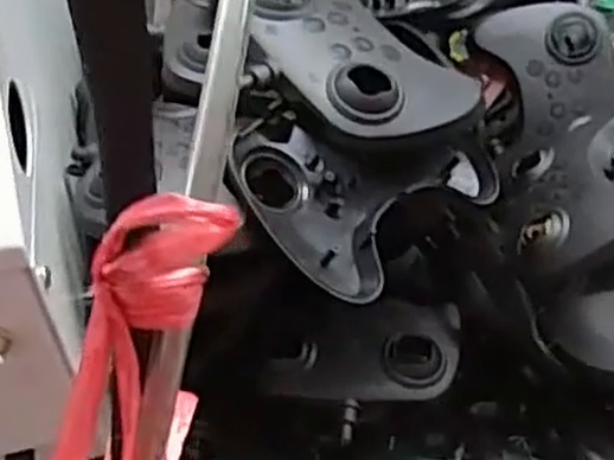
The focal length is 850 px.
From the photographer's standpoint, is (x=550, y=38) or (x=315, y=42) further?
(x=550, y=38)

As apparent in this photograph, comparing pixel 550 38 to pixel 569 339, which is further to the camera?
pixel 550 38

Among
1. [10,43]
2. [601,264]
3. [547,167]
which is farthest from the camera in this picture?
[547,167]

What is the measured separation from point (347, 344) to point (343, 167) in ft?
0.357

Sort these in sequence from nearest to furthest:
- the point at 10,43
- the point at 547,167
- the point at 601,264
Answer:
the point at 10,43 → the point at 601,264 → the point at 547,167

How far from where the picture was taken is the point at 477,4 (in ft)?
1.805

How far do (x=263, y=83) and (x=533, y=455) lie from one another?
0.247 metres

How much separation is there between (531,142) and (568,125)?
25 millimetres

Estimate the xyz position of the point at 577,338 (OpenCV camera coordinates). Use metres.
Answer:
(0.135, 0.054, 0.421)

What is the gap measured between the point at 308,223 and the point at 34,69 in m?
0.137

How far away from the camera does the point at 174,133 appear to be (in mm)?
392

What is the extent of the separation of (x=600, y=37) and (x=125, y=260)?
426 mm

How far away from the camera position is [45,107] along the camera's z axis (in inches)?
14.55

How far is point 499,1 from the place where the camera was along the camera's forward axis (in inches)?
21.91

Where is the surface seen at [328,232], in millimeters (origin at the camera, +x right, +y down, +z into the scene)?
(10, 1, 362)

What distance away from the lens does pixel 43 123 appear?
14.32 inches

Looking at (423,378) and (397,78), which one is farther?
(423,378)

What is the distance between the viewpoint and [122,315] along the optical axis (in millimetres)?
184

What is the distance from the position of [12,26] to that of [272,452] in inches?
9.61

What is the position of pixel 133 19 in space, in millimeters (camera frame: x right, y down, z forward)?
(-30, -37, 149)

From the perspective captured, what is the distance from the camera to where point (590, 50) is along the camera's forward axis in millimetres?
516

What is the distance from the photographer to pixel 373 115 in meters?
0.361

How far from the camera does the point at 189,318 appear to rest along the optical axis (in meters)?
0.189
